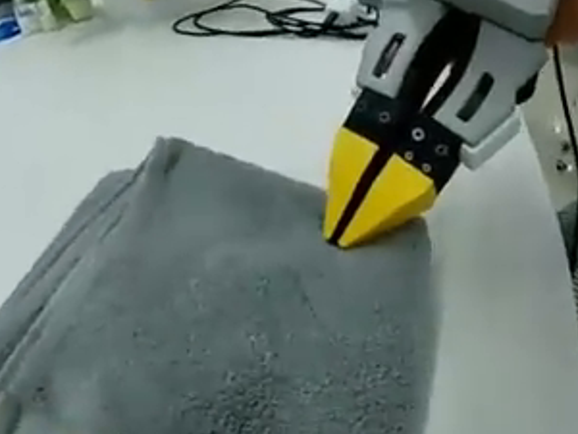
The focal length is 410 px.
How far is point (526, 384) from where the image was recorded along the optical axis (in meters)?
0.170

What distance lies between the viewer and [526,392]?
167 millimetres

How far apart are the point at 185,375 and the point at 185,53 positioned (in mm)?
427

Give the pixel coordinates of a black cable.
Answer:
(266,12)

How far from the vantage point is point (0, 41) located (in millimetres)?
612

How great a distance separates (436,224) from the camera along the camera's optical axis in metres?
0.251

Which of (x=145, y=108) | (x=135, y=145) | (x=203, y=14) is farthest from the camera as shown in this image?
(x=203, y=14)

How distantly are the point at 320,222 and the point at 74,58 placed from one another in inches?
17.90

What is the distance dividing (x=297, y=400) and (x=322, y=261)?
0.065 meters

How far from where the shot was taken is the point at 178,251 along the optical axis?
0.168 metres

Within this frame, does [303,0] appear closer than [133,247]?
No

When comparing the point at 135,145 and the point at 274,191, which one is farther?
the point at 135,145

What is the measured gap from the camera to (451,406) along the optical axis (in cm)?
16.0

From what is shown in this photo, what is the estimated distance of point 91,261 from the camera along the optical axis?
0.163 metres

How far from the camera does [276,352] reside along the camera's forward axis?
0.462 feet

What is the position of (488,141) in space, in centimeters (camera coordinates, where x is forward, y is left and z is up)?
(16.1, -8.7, 3.5)

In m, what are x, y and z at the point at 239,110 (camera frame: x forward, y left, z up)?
(0.342, 0.039, 0.091)

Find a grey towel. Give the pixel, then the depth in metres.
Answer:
(199, 330), 0.142 metres

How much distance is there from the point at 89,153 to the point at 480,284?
28.6 cm
